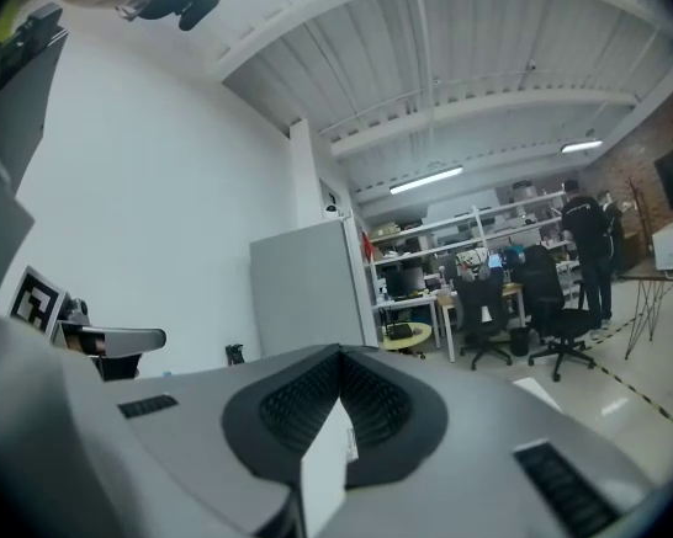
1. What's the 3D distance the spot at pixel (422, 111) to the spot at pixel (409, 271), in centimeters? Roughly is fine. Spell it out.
two hundred thirty-four centimetres
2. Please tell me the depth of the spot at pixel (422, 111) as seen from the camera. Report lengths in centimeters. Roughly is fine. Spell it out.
one hundred sixty centimetres
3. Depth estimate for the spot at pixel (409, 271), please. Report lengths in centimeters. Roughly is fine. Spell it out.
two hundred ninety-nine centimetres
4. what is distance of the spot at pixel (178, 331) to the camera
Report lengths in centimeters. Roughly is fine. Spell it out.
fifty-nine centimetres
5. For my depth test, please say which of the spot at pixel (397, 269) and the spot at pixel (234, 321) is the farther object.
the spot at pixel (397, 269)
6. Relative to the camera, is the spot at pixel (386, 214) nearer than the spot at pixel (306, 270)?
nope
